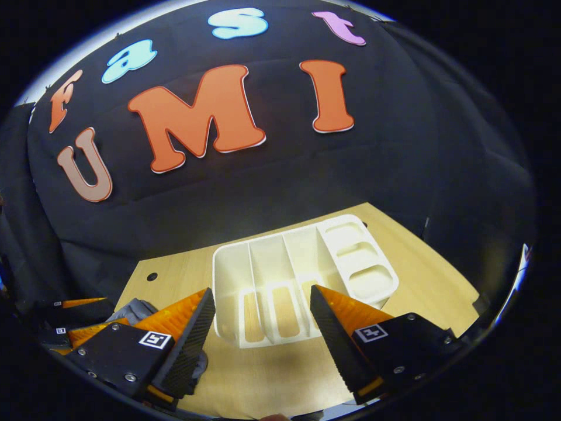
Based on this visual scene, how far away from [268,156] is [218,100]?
227 mm

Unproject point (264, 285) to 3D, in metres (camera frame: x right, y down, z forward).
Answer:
(-0.036, 0.216, 0.444)

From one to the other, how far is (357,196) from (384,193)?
0.482 ft

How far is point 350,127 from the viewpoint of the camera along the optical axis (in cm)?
51.4

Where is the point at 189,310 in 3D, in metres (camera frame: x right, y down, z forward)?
(-0.058, 0.076, 0.097)

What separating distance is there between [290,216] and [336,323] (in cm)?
55.9

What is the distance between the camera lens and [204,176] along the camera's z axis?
0.492 meters

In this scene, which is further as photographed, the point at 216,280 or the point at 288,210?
the point at 288,210

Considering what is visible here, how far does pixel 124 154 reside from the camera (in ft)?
1.236

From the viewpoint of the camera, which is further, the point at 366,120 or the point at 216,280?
the point at 366,120

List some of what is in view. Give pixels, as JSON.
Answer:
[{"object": "schoolbag", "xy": [136, 310]}]

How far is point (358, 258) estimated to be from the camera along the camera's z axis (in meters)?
0.319

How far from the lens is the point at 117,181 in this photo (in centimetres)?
41.2

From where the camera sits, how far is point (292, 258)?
40.3 cm

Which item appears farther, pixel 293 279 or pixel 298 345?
pixel 293 279

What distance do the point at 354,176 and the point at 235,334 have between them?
638mm

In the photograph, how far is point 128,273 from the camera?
1.842 feet

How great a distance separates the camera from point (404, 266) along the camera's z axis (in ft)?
1.384
